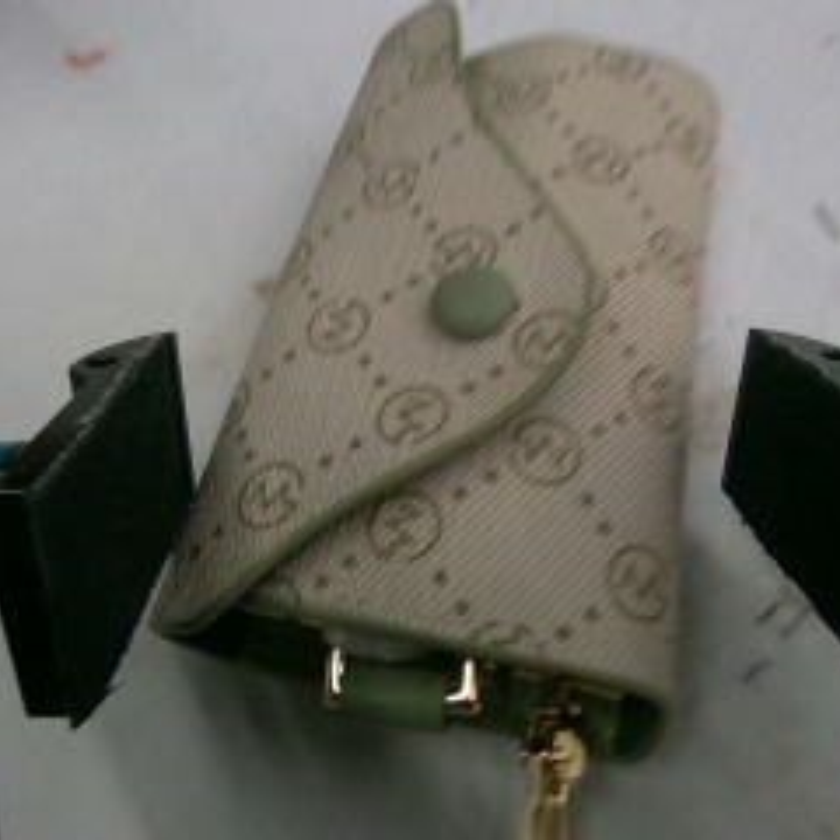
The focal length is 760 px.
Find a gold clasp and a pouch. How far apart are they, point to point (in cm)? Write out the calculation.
Gold clasp: at (463, 691), depth ≈ 8.5 cm
Pouch: at (498, 421), depth ≈ 8.6 cm
Offset across the image ≈ 3.0 cm
Depth offset = 8.6 − 8.5 = 0.1 cm
Total distance = √(offset across the image² + depth offset²) = √(3.0² + 0.1²) = 3.0 cm
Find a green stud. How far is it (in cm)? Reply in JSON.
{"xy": [470, 302], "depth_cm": 9.1}
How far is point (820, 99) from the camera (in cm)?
14.5
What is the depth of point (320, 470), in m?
0.09
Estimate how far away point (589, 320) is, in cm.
9.6
